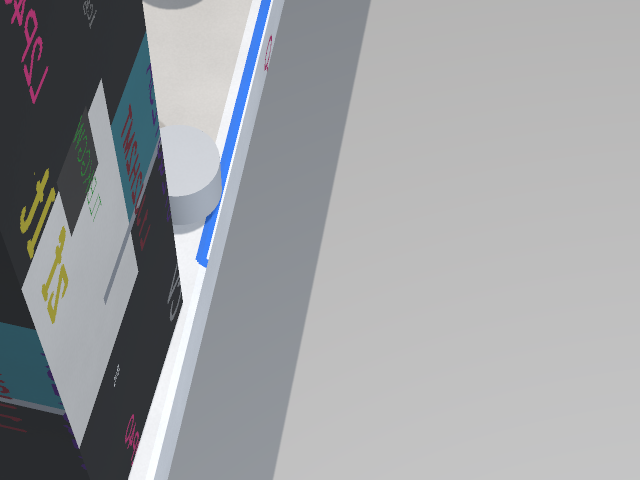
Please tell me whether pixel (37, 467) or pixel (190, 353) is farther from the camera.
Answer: My answer is pixel (190, 353).
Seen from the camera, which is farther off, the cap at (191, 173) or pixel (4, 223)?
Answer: I think the cap at (191, 173).
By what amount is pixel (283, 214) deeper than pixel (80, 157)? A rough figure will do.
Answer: Just about 41 inches.
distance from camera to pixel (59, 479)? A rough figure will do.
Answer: 13 inches.
